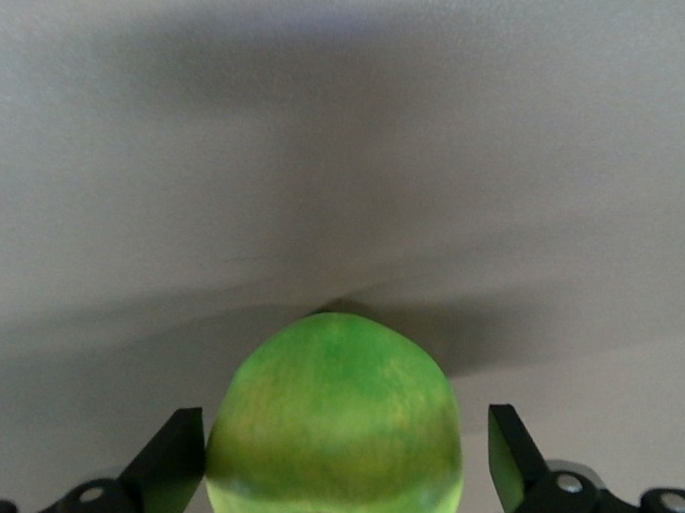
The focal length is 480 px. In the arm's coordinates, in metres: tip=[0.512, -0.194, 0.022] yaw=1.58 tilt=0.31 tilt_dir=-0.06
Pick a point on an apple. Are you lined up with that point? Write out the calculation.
Apple: pixel (335, 442)
Where the gripper would land: (346, 414)
Offset right in the image: about -0.001 m
Offset up in the image: about 0.020 m, ignoring height (the point only appears below the landing spot because of the viewpoint)
Image right, in the arm's axes = (cos(yaw), sin(yaw)) = (cos(1.58), sin(1.58)) = (-0.009, 1.000)
Image up, in the arm's axes = (-sin(yaw), cos(yaw)) = (-1.000, -0.009)
Move = offset right * image right + offset up * image up = -0.001 * (-0.009, 1.000) + 0.020 * (-1.000, -0.009) = (-0.020, -0.001) m
Target = tip + move = (0.512, -0.194) + (-0.020, -0.001) = (0.492, -0.195) m
Distance to move = sqrt((-0.020)^2 + (-0.001)^2) = 0.02002 m
Lined up (within 0.02 m)? 0.02002 >= 0.02, so no
